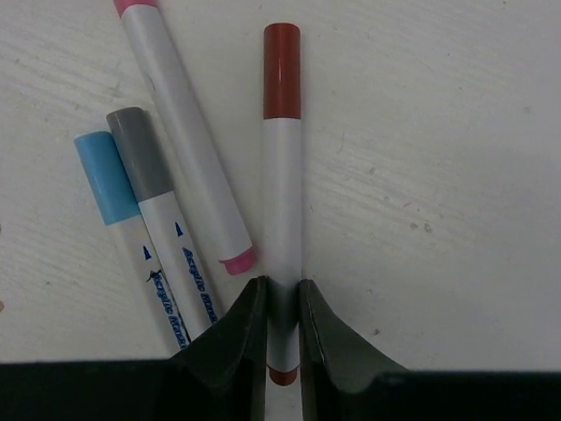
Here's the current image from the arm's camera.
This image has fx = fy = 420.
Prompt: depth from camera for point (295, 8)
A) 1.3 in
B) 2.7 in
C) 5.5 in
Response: C

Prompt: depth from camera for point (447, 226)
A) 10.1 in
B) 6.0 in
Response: B

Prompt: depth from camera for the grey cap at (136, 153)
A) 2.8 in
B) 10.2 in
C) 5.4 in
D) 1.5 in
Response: C

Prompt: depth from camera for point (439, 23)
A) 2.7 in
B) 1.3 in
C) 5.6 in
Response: C

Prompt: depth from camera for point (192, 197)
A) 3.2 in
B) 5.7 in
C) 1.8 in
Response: B

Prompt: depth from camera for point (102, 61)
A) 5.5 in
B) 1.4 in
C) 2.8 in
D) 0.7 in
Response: A

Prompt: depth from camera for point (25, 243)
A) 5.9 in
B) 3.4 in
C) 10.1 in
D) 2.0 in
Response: A

